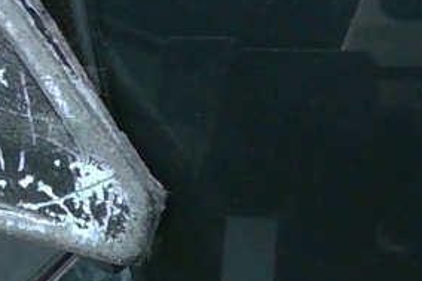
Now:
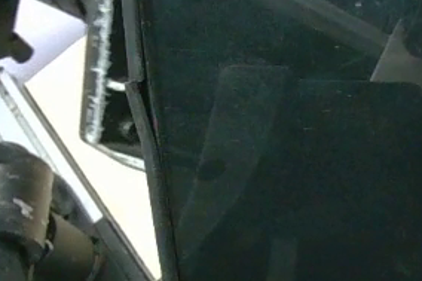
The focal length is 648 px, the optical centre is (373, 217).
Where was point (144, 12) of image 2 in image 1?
moved
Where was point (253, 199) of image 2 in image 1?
moved
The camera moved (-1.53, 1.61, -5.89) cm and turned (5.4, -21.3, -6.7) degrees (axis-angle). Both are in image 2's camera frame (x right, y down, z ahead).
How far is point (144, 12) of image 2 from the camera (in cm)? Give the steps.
In image 1: it moved, so can't triangulate
Estimated depth ≈ 10.3 cm
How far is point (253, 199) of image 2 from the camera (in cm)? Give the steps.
In image 1: it moved, so can't triangulate
Estimated depth ≈ 11.1 cm
